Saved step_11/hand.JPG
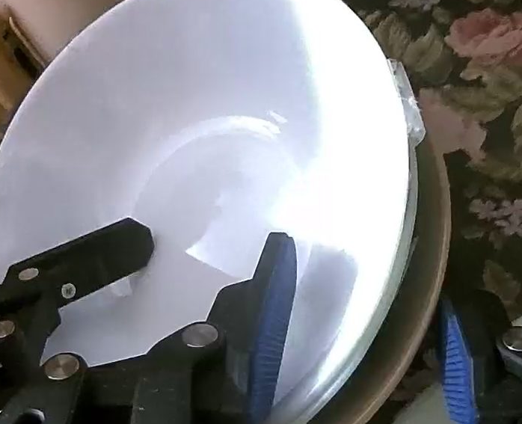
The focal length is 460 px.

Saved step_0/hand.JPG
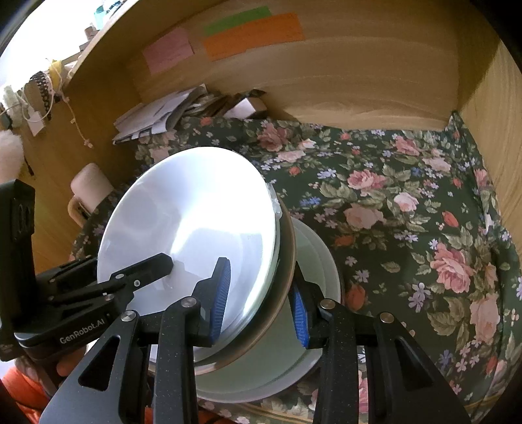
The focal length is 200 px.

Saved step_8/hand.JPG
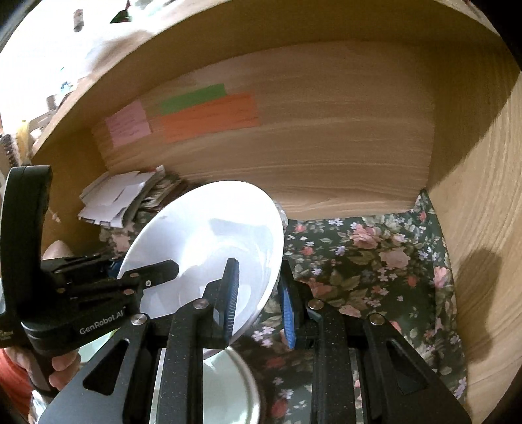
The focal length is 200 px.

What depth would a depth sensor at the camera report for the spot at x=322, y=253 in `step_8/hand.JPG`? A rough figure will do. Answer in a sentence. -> The spot at x=322, y=253 in `step_8/hand.JPG` sits about 331mm away.
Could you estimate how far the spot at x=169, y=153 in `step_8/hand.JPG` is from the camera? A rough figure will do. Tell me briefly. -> Roughly 388mm.
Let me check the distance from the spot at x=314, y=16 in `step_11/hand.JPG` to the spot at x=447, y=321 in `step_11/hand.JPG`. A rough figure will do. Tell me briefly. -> About 88mm apart.
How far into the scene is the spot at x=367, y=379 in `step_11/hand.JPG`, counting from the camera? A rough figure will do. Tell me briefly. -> Close to 92mm.
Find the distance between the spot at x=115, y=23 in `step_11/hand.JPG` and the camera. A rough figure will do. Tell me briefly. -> Roughly 150mm.
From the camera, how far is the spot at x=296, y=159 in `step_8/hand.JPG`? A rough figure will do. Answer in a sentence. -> It's about 341mm away.
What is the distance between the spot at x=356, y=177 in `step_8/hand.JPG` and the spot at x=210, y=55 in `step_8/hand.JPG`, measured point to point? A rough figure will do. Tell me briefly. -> About 319mm apart.
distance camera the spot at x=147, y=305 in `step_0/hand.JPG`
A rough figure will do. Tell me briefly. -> Somewhere near 134mm.
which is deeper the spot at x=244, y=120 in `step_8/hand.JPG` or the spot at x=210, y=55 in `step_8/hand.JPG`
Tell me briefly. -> the spot at x=244, y=120 in `step_8/hand.JPG`
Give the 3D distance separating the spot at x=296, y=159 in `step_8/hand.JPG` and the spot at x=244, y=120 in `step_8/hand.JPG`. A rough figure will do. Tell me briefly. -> Approximately 111mm.
